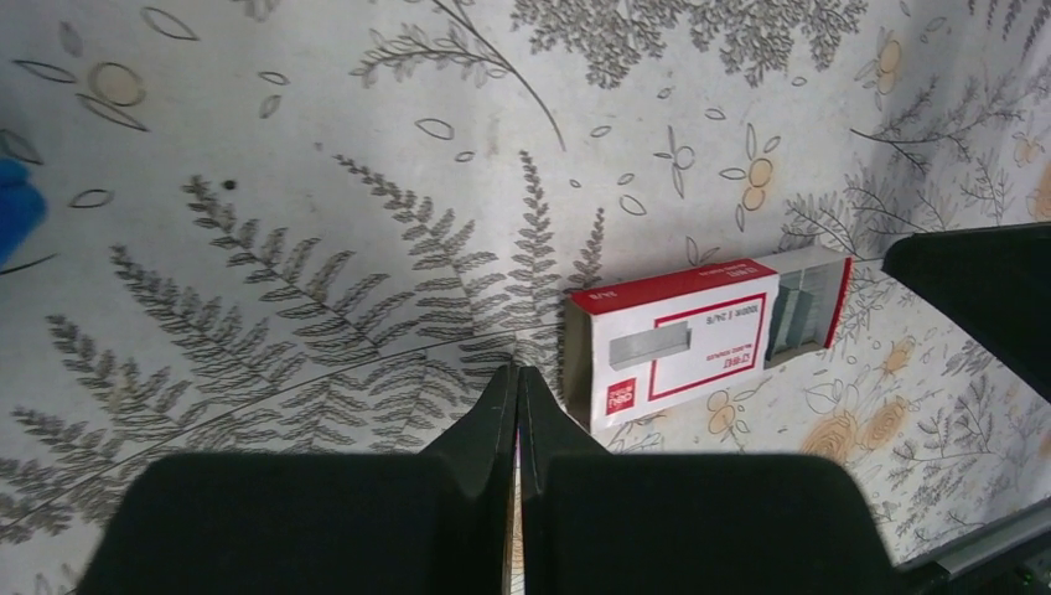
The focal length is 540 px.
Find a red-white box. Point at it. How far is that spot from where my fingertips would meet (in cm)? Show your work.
Where the fingertips would meet: pixel (520, 370), depth ≈ 14.9 cm
Red-white box: pixel (681, 334), depth ≈ 15.3 cm
Ahead = object depth - fingertip depth = 15.3 - 14.9 = 0.4 cm
Right of the fingertips ≈ 4.6 cm
Down from the fingertips ≈ -1.0 cm
Total distance = √(ahead² + right² + down²) = √(0.4² + 4.6² + (-1.0)²) = 4.7 cm
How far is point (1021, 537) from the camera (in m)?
0.391
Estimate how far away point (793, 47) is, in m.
0.155
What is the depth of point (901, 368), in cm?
24.5
